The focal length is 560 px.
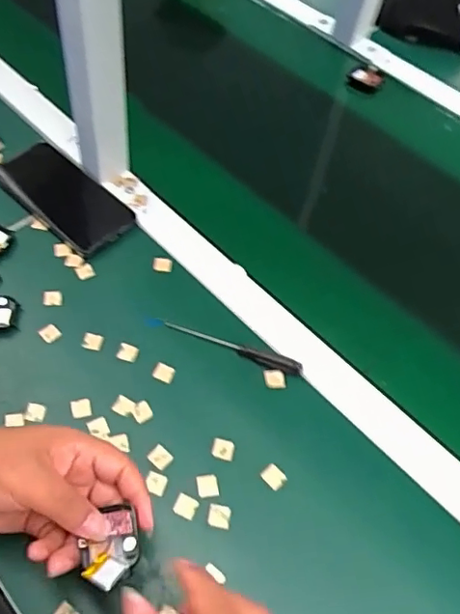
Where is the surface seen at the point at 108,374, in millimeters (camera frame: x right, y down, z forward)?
(-112, 61, 501)

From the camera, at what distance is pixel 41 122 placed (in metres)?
0.696

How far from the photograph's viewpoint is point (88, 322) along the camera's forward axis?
1.733 feet

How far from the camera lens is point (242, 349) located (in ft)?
1.717

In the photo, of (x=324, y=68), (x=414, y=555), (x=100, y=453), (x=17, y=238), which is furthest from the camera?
(x=324, y=68)

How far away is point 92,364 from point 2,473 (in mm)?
173

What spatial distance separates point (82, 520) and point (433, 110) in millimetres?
663

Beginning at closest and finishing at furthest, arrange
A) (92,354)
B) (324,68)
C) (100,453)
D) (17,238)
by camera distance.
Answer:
(100,453), (92,354), (17,238), (324,68)

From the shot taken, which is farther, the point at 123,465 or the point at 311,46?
the point at 311,46

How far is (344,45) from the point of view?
2.708ft

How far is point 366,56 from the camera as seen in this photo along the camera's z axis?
32.28 inches

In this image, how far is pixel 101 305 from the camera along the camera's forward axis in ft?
1.775

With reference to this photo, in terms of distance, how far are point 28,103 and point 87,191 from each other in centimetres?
21.0

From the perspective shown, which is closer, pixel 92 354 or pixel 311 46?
pixel 92 354

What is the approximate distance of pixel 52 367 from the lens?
19.67 inches

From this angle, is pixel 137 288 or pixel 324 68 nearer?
pixel 137 288

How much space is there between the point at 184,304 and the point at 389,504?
25.1 cm

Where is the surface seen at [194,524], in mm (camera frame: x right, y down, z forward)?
(-29, 172, 438)

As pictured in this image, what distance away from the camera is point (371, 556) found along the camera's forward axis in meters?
0.453

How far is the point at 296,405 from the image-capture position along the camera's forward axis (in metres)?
0.500

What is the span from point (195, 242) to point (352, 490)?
291mm

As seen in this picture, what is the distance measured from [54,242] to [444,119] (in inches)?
20.29

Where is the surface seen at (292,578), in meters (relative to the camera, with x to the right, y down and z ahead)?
(0.049, 0.216, 0.448)
